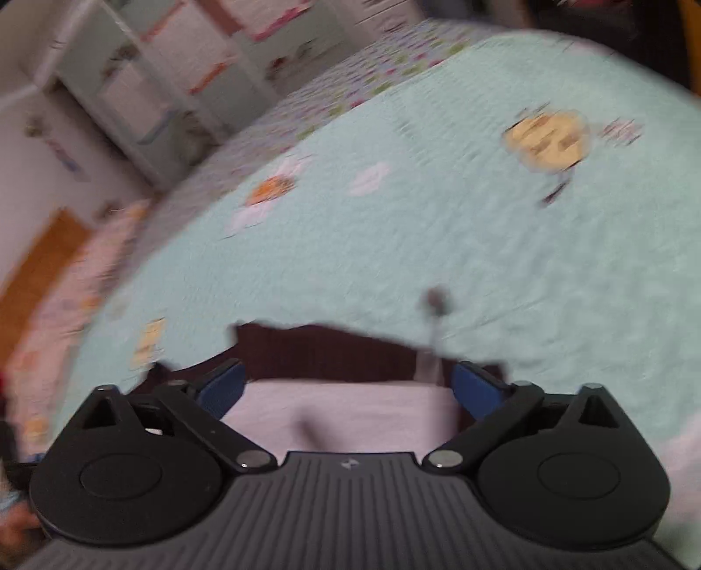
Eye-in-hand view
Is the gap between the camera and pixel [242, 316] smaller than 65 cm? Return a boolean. True
